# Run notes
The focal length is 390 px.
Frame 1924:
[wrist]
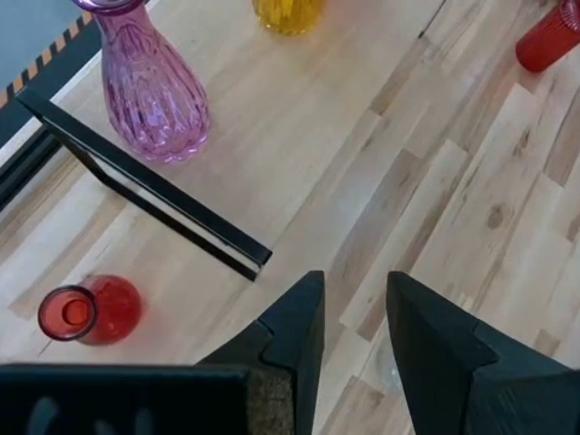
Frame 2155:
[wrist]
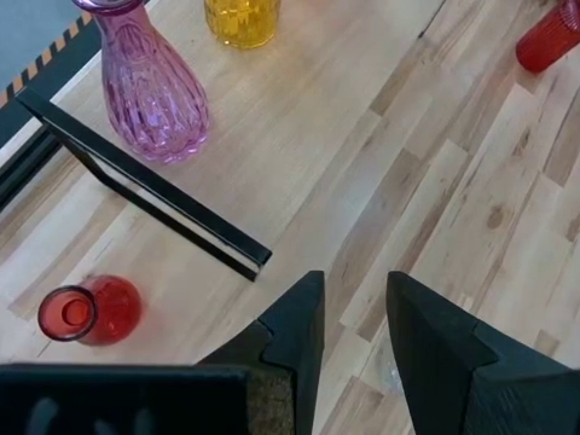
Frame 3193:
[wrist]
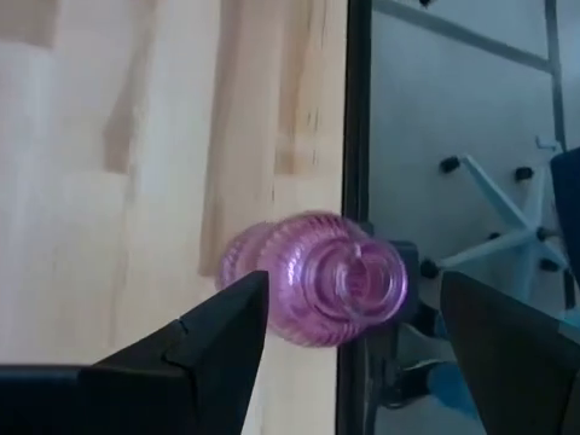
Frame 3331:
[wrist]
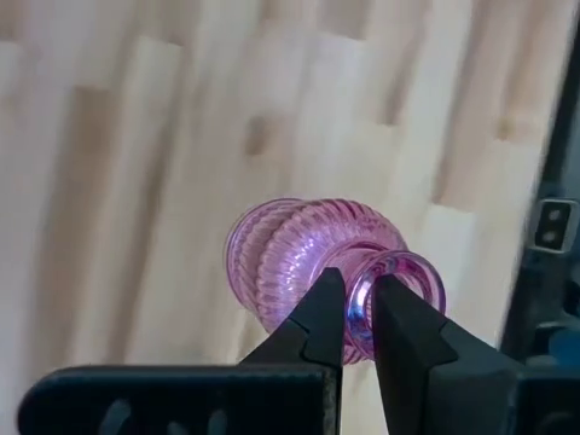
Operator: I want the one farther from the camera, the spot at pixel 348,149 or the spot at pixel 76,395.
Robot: spot at pixel 348,149
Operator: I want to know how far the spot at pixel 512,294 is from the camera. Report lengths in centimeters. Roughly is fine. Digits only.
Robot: 34
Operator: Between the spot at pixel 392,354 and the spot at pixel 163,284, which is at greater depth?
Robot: spot at pixel 163,284
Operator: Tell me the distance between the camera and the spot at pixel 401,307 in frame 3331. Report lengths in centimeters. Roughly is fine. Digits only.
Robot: 8
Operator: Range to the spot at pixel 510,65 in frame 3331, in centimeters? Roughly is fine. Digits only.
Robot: 33
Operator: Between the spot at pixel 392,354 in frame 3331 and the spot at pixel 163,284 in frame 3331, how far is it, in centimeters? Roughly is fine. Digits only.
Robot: 29
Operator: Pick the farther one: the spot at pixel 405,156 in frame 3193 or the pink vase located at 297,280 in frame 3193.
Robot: spot at pixel 405,156 in frame 3193
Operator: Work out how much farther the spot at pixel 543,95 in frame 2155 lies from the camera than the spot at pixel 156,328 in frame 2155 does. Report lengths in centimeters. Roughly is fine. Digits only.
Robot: 12
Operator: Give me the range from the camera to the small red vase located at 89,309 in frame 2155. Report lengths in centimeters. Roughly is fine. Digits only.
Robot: 33
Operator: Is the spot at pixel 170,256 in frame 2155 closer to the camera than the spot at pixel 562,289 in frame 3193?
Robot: Yep.
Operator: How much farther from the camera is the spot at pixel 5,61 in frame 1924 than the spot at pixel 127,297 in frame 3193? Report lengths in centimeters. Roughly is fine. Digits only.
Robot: 109
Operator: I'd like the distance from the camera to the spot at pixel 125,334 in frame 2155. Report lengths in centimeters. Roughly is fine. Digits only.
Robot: 40
